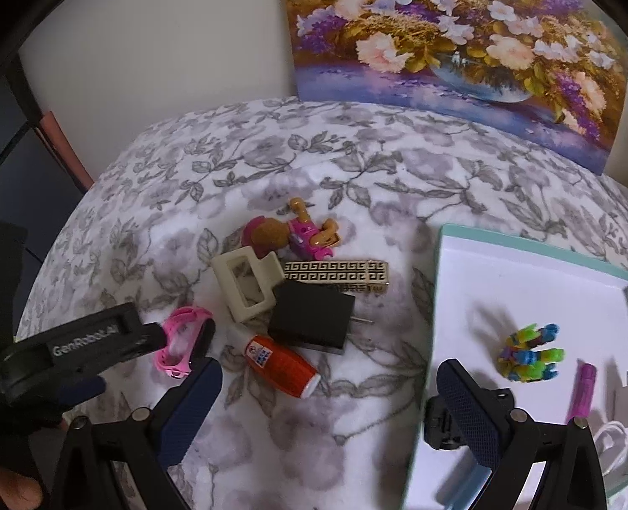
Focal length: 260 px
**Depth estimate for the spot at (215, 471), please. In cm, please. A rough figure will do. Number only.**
13

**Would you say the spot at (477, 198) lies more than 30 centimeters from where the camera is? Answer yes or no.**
no

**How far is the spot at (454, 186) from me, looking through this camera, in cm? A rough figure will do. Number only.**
24

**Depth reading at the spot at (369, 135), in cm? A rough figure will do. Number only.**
32

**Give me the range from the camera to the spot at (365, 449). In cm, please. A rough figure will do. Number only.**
13

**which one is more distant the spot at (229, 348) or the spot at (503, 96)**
spot at (503, 96)

